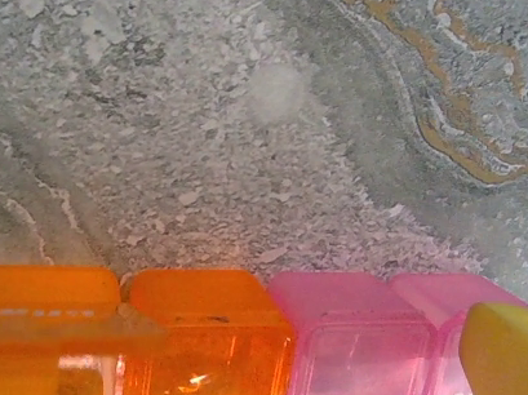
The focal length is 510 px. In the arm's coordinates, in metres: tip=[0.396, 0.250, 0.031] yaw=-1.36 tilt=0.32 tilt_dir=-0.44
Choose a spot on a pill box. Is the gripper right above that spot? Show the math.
Pill box: at (338, 387)
Where the gripper would land: (216, 332)
Offset right in the picture: about 0.020 m
Offset up in the picture: about -0.009 m
Picture right, in the arm's axes = (cos(yaw), sin(yaw)) = (cos(-1.36), sin(-1.36)) = (0.209, -0.978)
Picture up, in the arm's axes = (-sin(yaw), cos(yaw)) = (0.978, 0.209)
Move = offset right * picture right + offset up * picture up = 0.020 * (0.209, -0.978) + (-0.009) * (0.978, 0.209) = (-0.005, -0.021) m
Target = tip + move = (0.396, 0.250) + (-0.005, -0.021) = (0.391, 0.229) m
Length of the move = sqrt((-0.005)^2 + (-0.021)^2) = 0.022 m
Lined up (within 0.02 m)? 0.022 >= 0.02, so no
